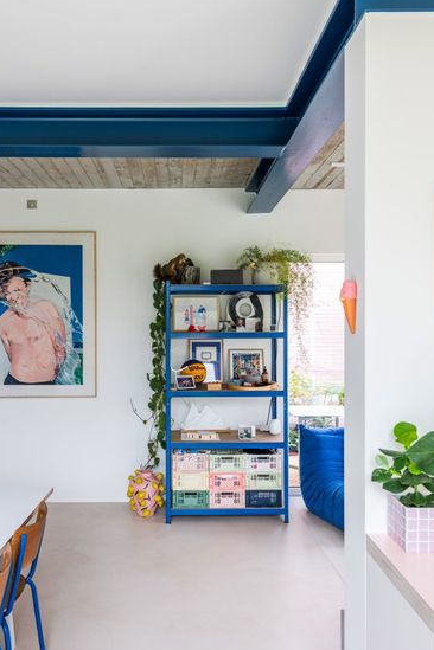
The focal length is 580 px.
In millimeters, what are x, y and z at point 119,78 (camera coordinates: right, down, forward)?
(-437, -1102, 2541)

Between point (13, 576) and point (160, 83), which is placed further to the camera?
point (160, 83)

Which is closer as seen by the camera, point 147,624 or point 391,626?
point 391,626

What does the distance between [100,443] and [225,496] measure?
114cm

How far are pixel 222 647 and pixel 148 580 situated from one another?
0.80 metres

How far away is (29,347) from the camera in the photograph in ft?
15.3

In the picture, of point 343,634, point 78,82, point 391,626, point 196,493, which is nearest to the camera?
point 391,626

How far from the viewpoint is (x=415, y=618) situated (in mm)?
1379

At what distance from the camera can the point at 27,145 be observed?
2.91m

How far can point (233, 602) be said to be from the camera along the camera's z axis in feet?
10.2

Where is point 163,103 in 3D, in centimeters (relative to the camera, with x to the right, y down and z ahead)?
(-27, -112, 287)

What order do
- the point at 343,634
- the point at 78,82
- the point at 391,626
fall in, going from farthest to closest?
1. the point at 78,82
2. the point at 343,634
3. the point at 391,626

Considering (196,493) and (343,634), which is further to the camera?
(196,493)

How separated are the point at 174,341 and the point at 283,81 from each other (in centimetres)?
257

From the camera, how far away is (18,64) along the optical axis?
2.38 meters

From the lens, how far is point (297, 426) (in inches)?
208

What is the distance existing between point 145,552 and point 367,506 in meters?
2.42

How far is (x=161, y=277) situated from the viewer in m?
4.59

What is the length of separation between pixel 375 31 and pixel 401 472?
130cm

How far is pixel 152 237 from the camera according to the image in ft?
15.6

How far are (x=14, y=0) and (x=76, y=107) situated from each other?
0.97m

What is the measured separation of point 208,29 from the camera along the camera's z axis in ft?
6.98

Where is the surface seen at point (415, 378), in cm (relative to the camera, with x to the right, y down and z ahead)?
(59, 16, 174)
